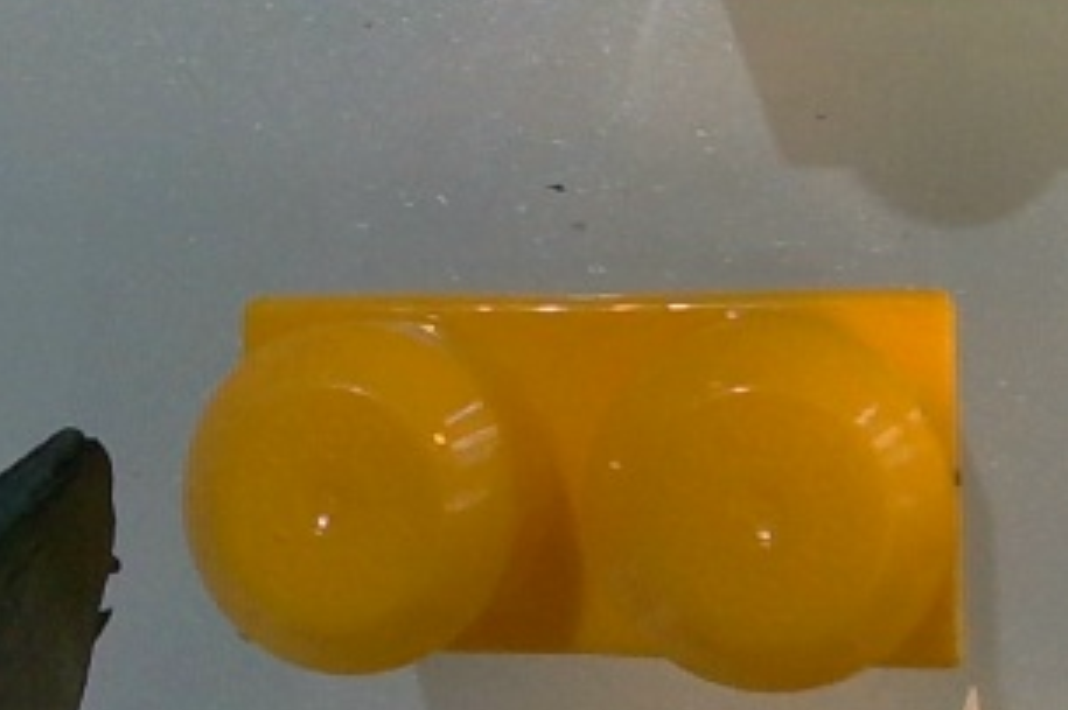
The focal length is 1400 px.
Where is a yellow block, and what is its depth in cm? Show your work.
Pixel: (705, 484)
Edges: (187, 494), (957, 488)
Apparent size = √((957 − 187)² + (494 − 488)²) = 770 px
Real size ≈ 5.6 cm
Distance = focal length × real size / apparent size = 1400 × 5.6 / 770 = 10.2 cm
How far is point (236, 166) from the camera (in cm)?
17.1
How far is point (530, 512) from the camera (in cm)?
10.9
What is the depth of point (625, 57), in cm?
16.4
